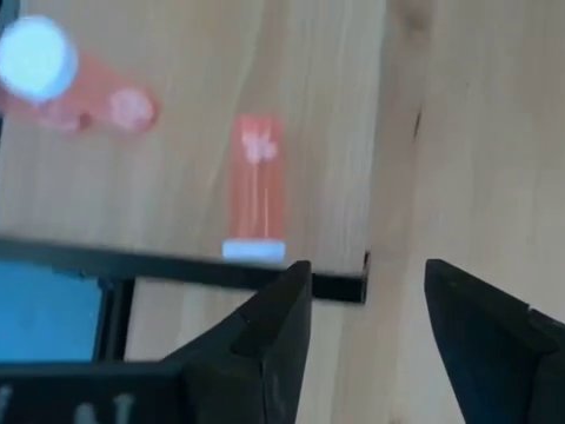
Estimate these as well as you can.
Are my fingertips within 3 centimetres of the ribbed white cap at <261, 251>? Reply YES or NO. NO
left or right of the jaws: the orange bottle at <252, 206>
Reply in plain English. Going by the photo, left.
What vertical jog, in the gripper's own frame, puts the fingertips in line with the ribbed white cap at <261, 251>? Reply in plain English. Move 2.2 centimetres down.
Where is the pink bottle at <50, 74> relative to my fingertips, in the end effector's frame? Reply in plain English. Go 11.0 centimetres to the left, 5.3 centimetres up and 4.5 centimetres forward.
